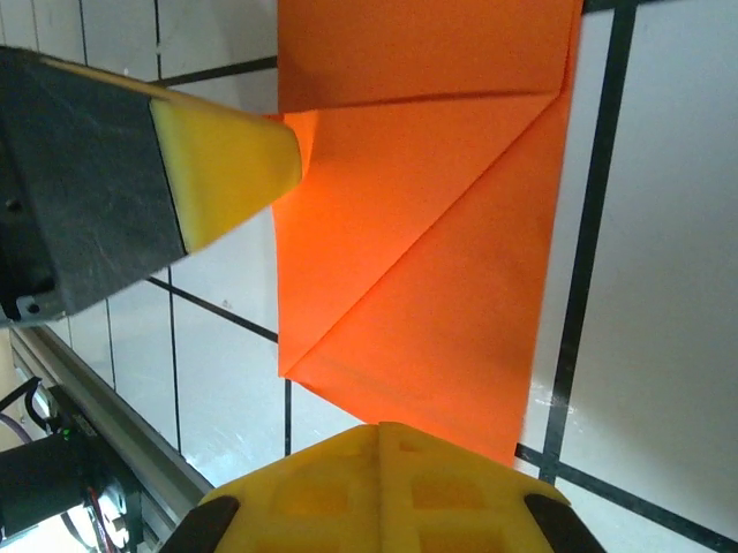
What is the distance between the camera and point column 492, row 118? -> About 10.5 cm
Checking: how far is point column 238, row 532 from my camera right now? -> About 5.7 cm
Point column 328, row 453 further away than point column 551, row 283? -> No
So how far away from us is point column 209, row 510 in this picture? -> About 6.1 cm
